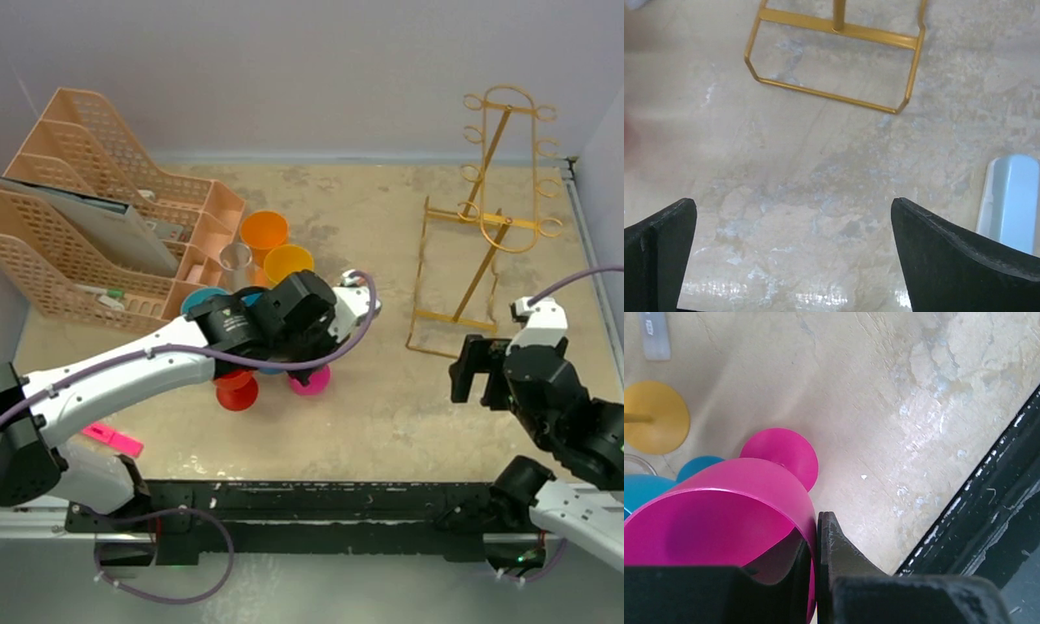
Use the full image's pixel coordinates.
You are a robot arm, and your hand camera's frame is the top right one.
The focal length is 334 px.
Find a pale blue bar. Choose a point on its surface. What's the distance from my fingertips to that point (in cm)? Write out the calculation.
Where the fingertips would meet: at (793, 204), depth: about 15.0 cm
Pale blue bar: at (1008, 204), depth: about 27.2 cm
Forward = object depth - fingertip depth = 27.2 - 15.0 = 12.2 cm
Right of the fingertips: about 17.6 cm
Down from the fingertips: about 1.2 cm
Straight-line distance = sqrt(forward^2 + right^2 + down^2) = sqrt(12.2^2 + 17.6^2 + 1.2^2) = 21.4 cm
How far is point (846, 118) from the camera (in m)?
0.339
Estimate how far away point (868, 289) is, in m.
0.323
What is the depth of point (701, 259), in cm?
34.8
